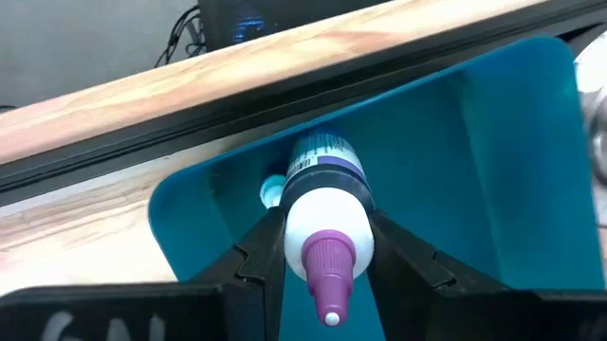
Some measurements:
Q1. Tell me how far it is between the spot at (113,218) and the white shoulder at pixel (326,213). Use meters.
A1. Estimated: 0.153 meters.

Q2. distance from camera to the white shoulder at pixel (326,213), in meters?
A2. Maybe 0.089 meters.

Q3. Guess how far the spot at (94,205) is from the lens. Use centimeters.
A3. About 17.8 centimeters.

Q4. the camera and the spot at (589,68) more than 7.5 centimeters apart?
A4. yep

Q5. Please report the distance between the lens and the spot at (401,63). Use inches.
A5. 6.5 inches from the camera.

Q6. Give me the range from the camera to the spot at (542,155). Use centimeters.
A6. I'd say 16.0 centimeters.

